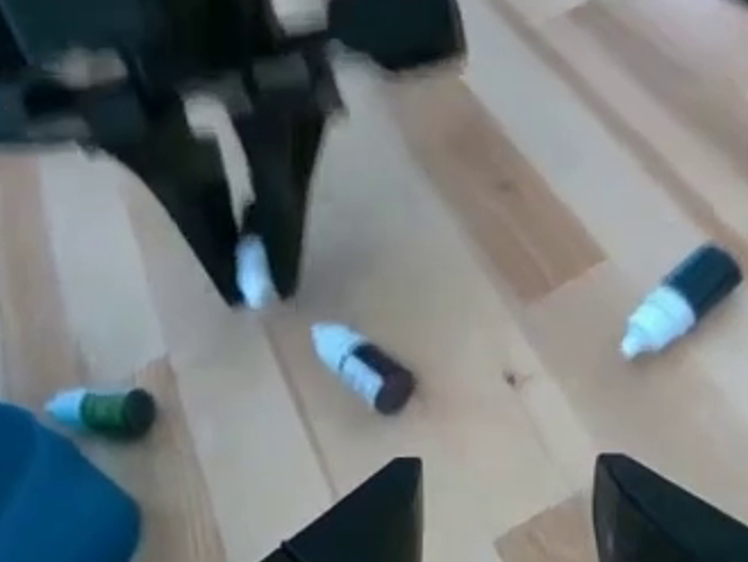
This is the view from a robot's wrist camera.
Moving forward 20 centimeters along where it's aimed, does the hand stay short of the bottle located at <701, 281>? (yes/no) no
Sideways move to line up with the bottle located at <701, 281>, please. It's 7.5 centimeters to the right.
